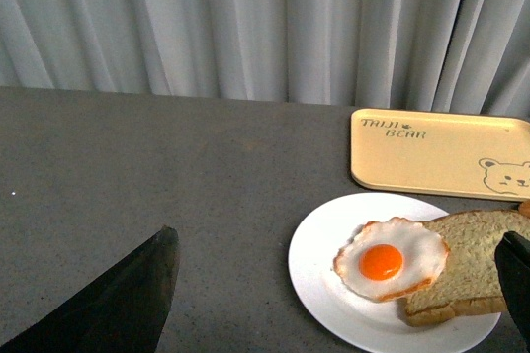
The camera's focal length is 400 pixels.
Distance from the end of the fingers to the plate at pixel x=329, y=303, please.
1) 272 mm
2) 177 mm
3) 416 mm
1
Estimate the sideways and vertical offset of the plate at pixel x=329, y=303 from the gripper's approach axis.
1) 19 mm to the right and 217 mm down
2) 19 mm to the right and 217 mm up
1
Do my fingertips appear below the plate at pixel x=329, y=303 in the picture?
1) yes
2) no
2
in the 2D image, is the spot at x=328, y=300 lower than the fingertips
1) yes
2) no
1
